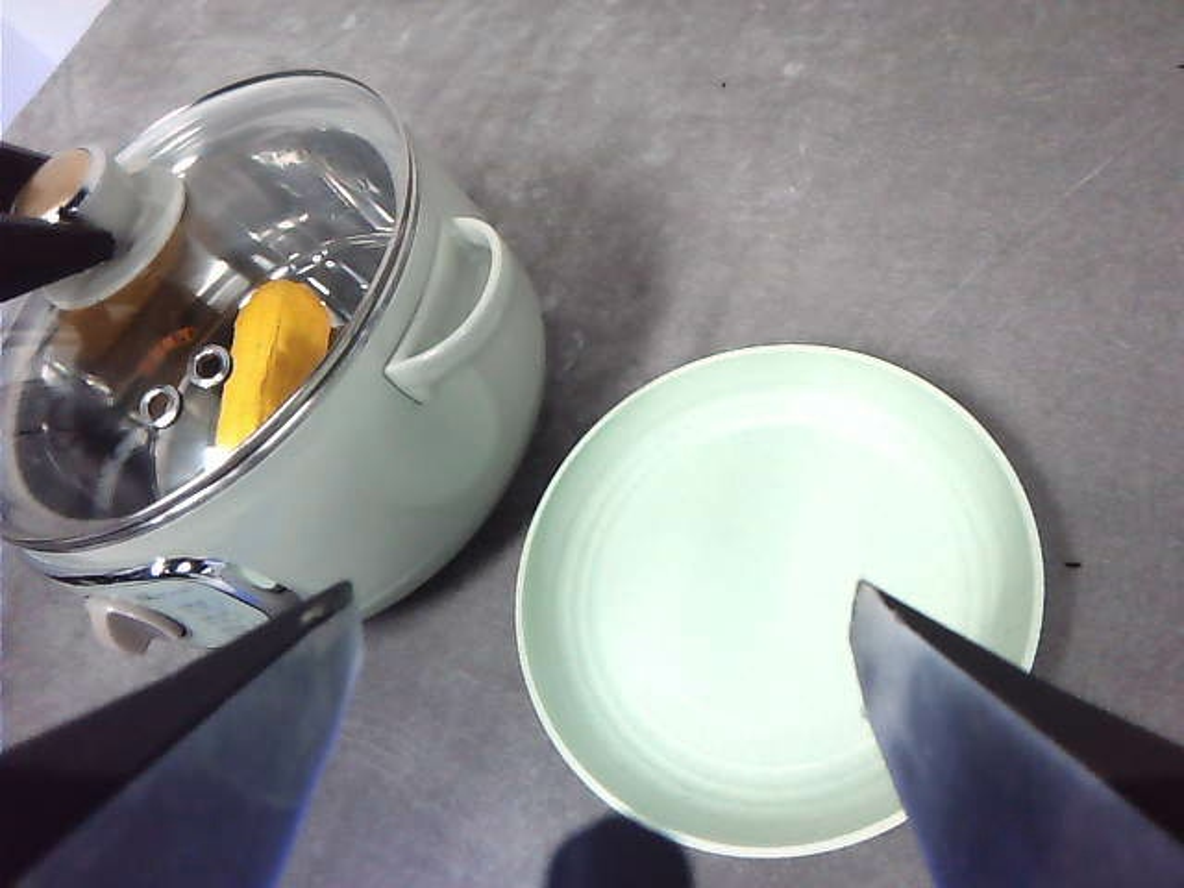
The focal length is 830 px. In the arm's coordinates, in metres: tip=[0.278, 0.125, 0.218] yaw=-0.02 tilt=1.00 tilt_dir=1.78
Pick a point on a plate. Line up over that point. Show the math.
Plate: pixel (776, 594)
Where the gripper would land: (789, 819)
Offset right in the image ≈ 0.003 m
Offset up in the image ≈ 0.084 m
Image right, in the arm's axes = (cos(yaw), sin(yaw)) = (cos(-0.02), sin(-0.02)) = (1.000, -0.020)
Image up, in the arm's axes = (-sin(yaw), cos(yaw)) = (0.020, 1.000)
Move = offset right · image right + offset up · image up = 0.003 · (1.000, -0.020) + 0.084 · (0.020, 1.000) = (0.005, 0.084) m
Goal = tip + move = (0.278, 0.125) + (0.005, 0.084) = (0.283, 0.209) m
Distance to move = √(0.005² + 0.084²) = 0.084 m
Lined up already (within 0.02 m)? 0.084 ≥ 0.02, so no
